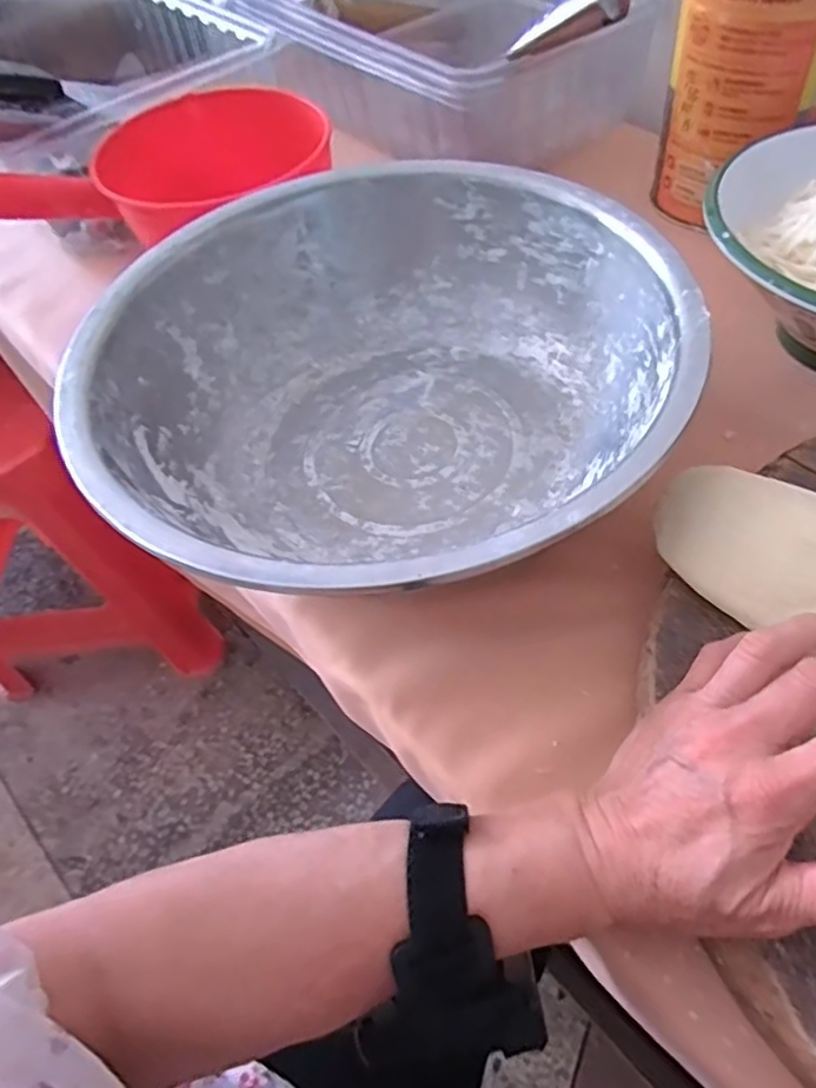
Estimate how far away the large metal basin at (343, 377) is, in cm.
41.0
